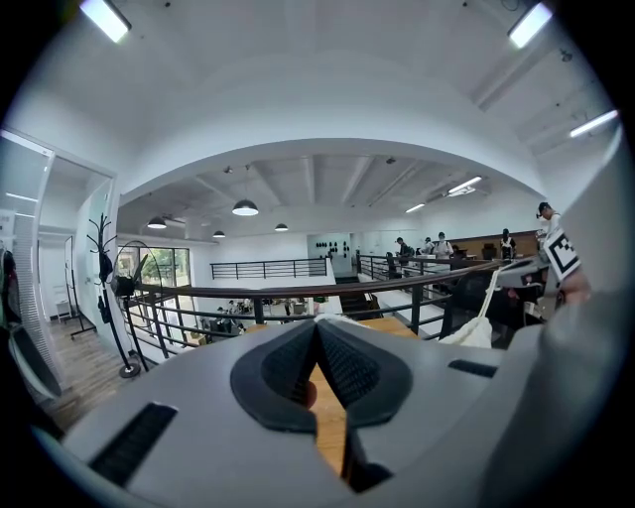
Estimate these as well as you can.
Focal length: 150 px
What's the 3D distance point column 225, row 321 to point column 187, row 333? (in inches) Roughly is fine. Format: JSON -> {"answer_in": 69}
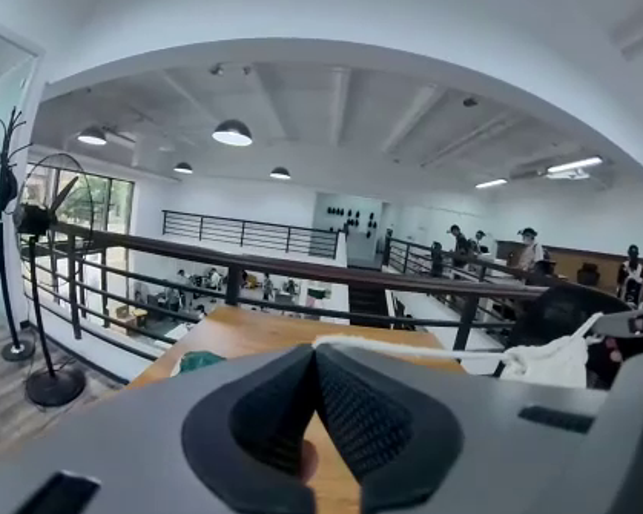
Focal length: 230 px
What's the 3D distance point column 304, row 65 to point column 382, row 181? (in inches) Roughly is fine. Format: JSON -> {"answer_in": 176}
